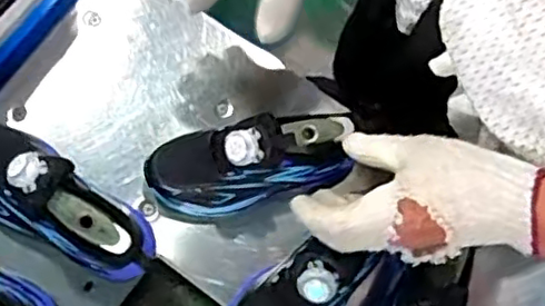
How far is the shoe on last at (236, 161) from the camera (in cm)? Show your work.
Opposite edges: (145, 184), (353, 128)
Real size ~ 20.1 cm
Size in pixels = sqrt((353 - 145)**2 + (184 - 128)**2) = 215 px
Focal length ~ 680 px
Distance = focal length * real size / size in pixels = 680 * 20.1 / 215 = 63.6 cm
